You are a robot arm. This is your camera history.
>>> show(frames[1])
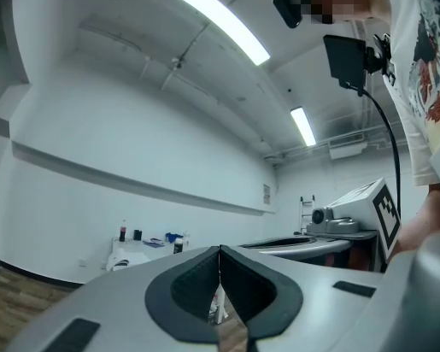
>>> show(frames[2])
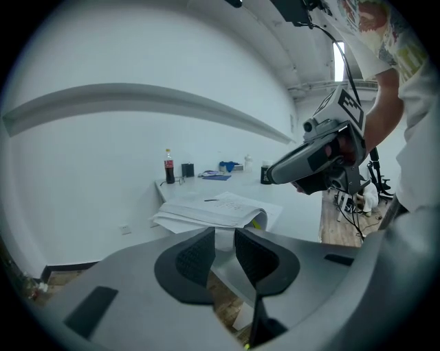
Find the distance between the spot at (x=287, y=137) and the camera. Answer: 2.38 meters
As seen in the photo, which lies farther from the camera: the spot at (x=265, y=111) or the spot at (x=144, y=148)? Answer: the spot at (x=265, y=111)
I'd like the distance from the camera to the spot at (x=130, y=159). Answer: 0.65 meters
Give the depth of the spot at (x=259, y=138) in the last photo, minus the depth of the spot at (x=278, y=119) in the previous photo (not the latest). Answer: -0.88 meters
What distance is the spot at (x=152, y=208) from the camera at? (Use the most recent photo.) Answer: 0.80 meters
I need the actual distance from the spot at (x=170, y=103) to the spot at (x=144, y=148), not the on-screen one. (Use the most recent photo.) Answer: 0.46 meters
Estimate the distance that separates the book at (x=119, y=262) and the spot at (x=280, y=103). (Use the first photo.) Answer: 3.06 meters
